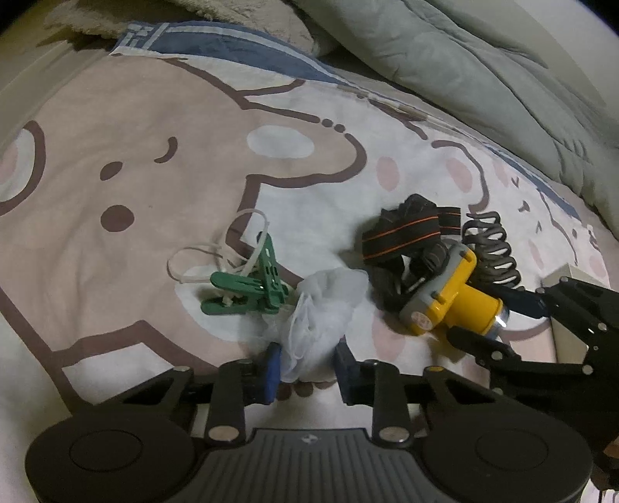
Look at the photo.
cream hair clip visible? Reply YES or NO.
NO
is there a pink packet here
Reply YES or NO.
NO
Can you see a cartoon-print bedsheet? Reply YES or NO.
YES
